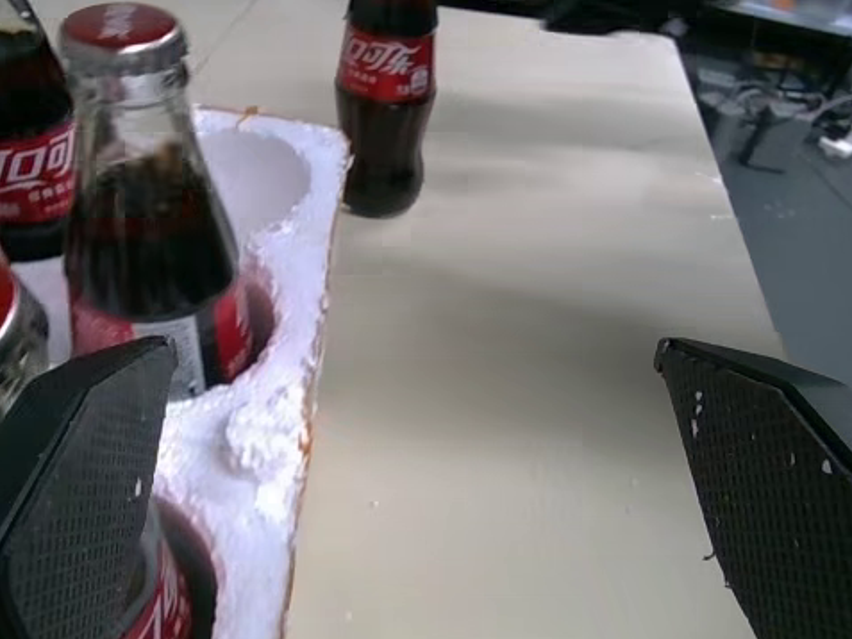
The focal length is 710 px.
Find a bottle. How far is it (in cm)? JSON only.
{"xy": [386, 88], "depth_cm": 36.5}
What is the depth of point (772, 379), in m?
0.077
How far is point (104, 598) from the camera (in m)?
0.076
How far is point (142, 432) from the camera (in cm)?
9.0
